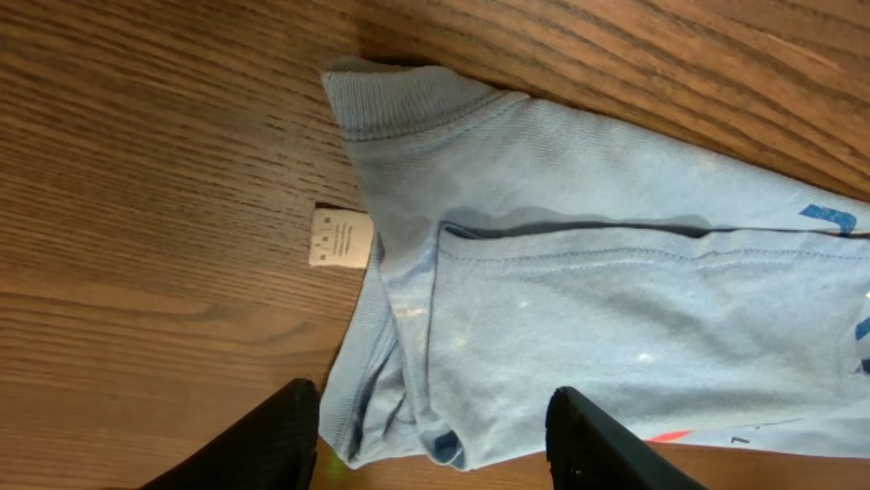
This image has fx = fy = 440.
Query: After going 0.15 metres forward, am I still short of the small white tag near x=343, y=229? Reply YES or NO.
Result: NO.
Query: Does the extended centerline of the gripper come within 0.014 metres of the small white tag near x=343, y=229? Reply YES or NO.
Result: NO.
